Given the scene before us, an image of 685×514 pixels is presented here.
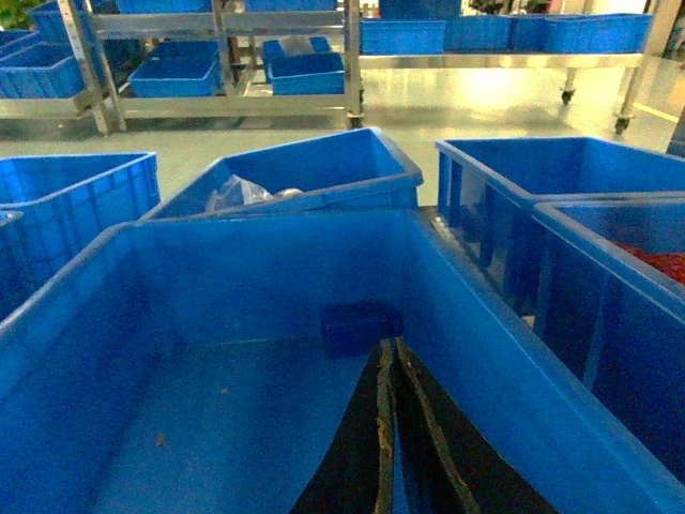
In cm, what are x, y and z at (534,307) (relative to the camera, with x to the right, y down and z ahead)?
(22.3, 5.0, 53.0)

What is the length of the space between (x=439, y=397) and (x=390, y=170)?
24.45 inches

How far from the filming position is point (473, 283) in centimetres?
31.0

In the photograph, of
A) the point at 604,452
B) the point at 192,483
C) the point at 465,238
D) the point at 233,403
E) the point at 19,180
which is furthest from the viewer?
the point at 19,180

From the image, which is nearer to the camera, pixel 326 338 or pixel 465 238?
pixel 326 338

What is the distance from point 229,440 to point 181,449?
1.62 inches

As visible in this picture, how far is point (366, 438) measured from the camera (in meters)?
0.069

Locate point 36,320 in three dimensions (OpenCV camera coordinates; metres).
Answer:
(-0.212, 0.036, 0.290)

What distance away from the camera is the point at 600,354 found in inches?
14.77

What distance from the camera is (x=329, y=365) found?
0.468 metres

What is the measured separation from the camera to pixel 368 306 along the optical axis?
0.500 m

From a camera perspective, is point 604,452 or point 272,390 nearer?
point 604,452

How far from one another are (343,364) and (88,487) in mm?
245

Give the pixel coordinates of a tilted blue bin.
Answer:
[311, 177]

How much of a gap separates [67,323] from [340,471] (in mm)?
337

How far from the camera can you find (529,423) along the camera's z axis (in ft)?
0.767

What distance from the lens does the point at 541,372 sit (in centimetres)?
22.0

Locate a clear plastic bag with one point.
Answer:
(241,193)

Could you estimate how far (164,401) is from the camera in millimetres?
429
